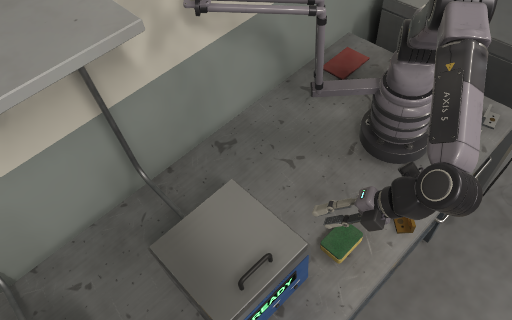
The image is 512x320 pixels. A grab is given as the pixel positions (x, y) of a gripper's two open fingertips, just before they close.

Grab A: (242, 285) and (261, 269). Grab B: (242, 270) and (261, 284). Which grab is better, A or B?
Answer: B

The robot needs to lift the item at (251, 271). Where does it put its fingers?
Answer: [[248, 262], [265, 283]]

